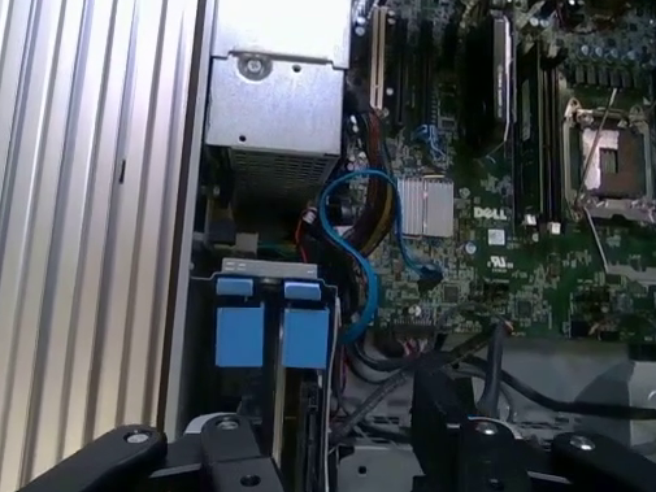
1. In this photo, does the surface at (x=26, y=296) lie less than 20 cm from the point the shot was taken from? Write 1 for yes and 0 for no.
0
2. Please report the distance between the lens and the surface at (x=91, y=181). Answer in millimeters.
383 mm.
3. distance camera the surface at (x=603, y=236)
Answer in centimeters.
41.1 cm.
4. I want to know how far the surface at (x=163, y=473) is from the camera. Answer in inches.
3.9 in.
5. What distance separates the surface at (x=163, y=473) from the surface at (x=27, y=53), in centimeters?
40.3 cm.
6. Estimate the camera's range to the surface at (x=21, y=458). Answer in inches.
13.9 in.
